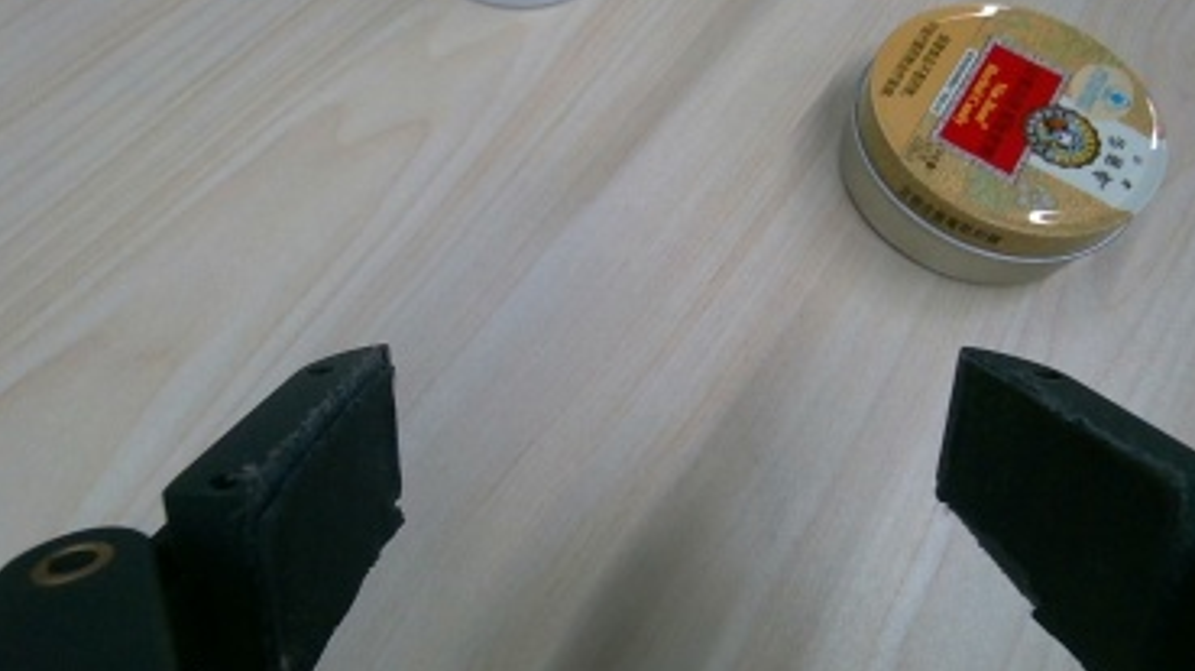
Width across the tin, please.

0.066m

